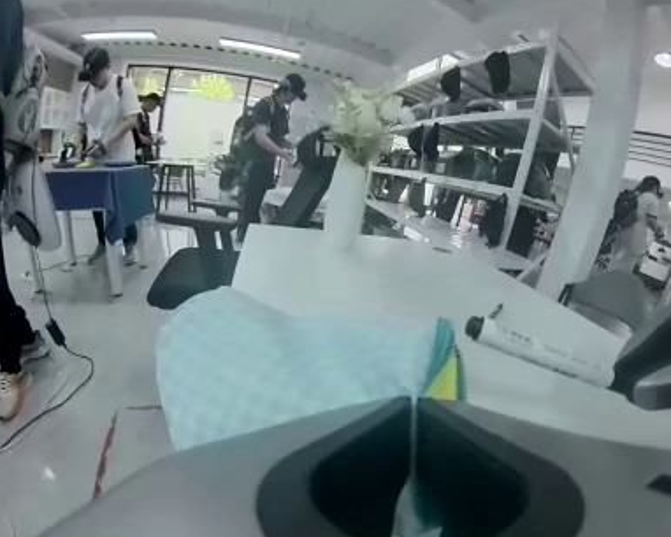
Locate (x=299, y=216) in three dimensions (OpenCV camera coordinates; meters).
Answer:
(-0.132, -0.186, 0.974)

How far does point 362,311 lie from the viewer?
0.333 meters

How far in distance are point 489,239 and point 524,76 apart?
1.195 meters

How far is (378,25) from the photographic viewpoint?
272.7cm

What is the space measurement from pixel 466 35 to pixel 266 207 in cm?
276.9

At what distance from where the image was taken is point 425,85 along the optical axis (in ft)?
6.401

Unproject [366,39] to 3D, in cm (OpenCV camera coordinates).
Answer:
(24.7, -330.9, 316.7)

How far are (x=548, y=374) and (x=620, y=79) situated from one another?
1.825 m

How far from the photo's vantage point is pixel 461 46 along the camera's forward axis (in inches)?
88.63

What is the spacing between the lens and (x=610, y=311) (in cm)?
93.7

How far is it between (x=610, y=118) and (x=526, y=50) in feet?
2.038

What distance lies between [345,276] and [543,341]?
0.320m

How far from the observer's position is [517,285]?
513 millimetres

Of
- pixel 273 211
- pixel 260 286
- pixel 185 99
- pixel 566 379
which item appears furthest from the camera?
pixel 185 99

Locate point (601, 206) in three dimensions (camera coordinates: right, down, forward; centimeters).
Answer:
(142.5, -36.6, 97.0)

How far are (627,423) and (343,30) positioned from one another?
4.561m

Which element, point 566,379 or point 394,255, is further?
point 394,255

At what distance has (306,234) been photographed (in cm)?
63.8

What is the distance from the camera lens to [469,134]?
1.721m

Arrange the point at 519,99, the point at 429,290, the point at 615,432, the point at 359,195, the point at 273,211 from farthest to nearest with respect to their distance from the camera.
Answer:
the point at 273,211
the point at 519,99
the point at 359,195
the point at 429,290
the point at 615,432

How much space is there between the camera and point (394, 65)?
346.7 centimetres

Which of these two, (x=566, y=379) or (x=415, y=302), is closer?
(x=566, y=379)

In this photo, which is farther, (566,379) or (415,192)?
(415,192)
